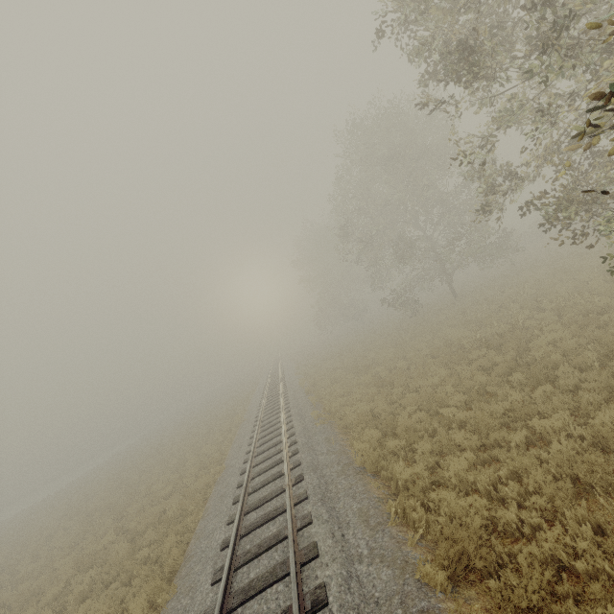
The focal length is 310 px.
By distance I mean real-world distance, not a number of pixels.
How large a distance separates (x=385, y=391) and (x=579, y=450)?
8.23m

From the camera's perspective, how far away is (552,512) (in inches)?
198

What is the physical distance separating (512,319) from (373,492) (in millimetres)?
11746

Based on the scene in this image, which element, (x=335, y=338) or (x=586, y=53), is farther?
(x=335, y=338)

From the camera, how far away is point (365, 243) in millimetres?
24891

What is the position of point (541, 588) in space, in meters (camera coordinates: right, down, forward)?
(2.99, 3.58, 3.91)

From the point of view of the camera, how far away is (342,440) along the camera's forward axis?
437 inches

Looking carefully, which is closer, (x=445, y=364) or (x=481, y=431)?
(x=481, y=431)

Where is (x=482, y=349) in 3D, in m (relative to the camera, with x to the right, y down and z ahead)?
(6.90, 1.68, 12.10)

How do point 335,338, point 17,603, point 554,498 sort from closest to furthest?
point 554,498, point 17,603, point 335,338

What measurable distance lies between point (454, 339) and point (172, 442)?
2657cm

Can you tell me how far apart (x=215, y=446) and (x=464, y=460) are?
16.3 meters

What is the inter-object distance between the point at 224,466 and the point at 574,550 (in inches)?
512

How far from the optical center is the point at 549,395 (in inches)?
307

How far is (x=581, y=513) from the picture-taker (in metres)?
4.61

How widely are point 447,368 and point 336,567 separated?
31.2 feet

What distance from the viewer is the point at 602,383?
705 centimetres

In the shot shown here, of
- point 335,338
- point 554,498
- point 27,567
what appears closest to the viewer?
point 554,498

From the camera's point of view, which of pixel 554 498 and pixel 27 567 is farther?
pixel 27 567

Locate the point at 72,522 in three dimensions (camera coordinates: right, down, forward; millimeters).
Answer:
(-14780, 13571, 19344)

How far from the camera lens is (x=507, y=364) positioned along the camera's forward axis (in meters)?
9.90
